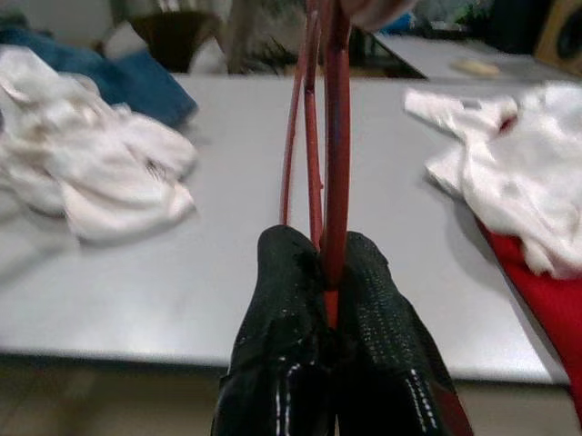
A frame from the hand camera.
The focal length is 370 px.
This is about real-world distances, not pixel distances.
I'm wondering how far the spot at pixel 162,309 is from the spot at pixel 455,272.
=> Around 21.6 cm
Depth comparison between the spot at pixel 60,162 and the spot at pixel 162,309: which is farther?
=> The spot at pixel 60,162
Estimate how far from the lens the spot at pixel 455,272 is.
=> Around 28.4 cm
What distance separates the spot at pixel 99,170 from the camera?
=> Around 31.0 cm
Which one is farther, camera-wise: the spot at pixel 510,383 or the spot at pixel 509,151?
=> The spot at pixel 509,151
